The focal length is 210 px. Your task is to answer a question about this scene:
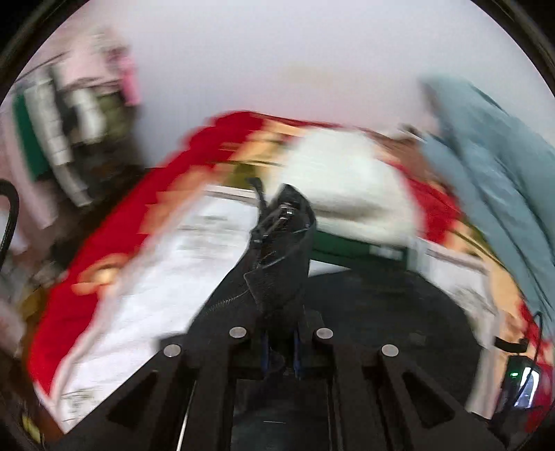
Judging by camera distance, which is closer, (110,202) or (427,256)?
(427,256)

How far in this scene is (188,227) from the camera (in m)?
0.455

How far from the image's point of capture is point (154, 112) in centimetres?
114.7

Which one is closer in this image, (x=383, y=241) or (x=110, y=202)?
(x=383, y=241)

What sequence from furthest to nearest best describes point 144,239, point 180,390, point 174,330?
point 144,239
point 174,330
point 180,390

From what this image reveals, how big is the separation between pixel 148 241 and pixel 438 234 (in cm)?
71.5

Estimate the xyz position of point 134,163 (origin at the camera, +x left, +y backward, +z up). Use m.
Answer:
(1.340, -1.568, 0.656)

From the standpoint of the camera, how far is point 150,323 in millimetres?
294

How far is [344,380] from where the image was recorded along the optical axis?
0.160 feet

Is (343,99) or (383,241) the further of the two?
(343,99)

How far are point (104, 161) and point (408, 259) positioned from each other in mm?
1884

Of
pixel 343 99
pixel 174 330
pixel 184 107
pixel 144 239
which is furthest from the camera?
pixel 184 107

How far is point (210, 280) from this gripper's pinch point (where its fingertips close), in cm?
25.9

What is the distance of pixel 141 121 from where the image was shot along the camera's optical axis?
1221 mm

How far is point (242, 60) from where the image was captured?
0.808 metres

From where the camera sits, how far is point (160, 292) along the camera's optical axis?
1.112 feet

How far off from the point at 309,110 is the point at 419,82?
58.9 cm

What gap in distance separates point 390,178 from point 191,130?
130.6cm

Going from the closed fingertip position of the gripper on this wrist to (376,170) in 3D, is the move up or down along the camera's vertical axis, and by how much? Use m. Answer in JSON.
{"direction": "up", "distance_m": 0.157}

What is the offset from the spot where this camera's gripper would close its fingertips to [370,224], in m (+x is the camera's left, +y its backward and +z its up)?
(-0.165, -0.226, 0.052)

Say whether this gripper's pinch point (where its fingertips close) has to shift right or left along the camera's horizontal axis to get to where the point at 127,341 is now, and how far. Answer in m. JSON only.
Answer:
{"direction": "left", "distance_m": 0.261}

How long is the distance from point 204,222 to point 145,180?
13.58 inches

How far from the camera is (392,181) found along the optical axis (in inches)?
13.81

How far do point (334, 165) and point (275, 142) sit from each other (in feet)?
1.471

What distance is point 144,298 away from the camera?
0.328 meters

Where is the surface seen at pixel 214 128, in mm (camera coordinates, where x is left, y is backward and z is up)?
(305, -885, 499)

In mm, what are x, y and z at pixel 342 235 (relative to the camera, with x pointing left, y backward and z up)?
(-115, -371, -1)
